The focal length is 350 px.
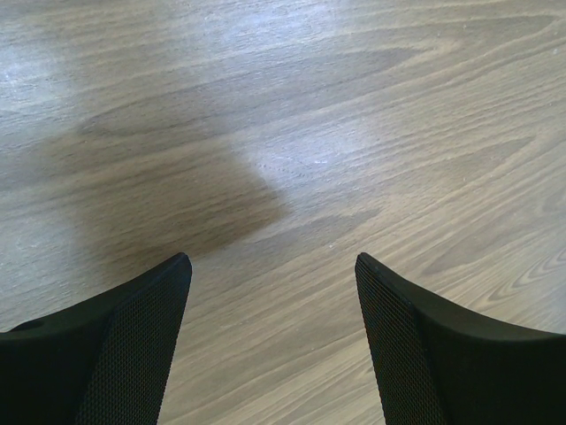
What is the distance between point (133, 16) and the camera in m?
0.118

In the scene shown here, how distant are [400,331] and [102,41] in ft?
0.434

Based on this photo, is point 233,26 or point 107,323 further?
point 233,26

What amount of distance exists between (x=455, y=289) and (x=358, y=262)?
0.522 feet

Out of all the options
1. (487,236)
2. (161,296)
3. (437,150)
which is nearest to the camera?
(161,296)

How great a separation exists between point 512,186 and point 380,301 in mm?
197

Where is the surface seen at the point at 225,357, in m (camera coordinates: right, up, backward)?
(-0.033, -0.078, -0.192)

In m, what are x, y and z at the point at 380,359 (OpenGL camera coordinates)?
(0.031, -0.046, -0.112)

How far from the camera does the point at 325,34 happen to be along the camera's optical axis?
0.488 feet

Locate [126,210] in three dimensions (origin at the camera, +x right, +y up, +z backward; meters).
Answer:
(-0.065, 0.003, -0.141)

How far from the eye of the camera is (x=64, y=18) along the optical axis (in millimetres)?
111

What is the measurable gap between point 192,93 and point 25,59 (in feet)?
0.176

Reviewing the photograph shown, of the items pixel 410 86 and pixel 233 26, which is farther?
pixel 410 86

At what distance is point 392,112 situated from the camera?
179 millimetres

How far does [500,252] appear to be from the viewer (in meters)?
0.273

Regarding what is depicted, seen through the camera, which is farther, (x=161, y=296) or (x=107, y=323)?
(x=161, y=296)

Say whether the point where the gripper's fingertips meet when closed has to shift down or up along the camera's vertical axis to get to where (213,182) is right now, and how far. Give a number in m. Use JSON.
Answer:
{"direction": "up", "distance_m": 0.034}

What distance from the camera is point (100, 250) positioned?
142mm

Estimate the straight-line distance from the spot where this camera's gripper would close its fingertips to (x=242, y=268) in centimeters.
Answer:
3.1

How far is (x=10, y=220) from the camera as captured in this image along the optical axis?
125 mm

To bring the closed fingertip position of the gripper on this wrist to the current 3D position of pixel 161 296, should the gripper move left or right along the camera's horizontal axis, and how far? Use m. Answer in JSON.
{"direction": "left", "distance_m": 0.035}

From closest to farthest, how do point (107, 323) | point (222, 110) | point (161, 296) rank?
1. point (107, 323)
2. point (161, 296)
3. point (222, 110)

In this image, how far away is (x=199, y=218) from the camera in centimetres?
15.6

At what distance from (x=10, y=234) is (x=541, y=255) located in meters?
0.375

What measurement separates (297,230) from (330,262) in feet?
0.107

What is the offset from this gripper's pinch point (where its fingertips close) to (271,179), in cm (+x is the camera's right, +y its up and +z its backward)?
(0.0, 3.6, -1.4)

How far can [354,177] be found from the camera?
0.602ft
